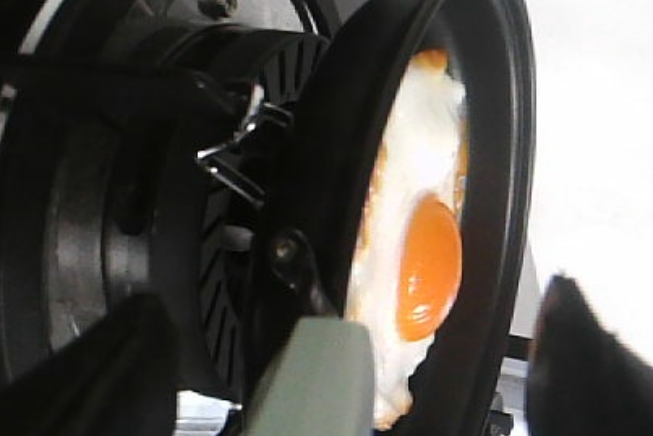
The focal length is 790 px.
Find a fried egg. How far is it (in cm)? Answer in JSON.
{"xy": [413, 235], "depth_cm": 22.5}
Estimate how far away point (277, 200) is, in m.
0.160
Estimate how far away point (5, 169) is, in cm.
16.6
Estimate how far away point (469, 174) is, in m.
0.279
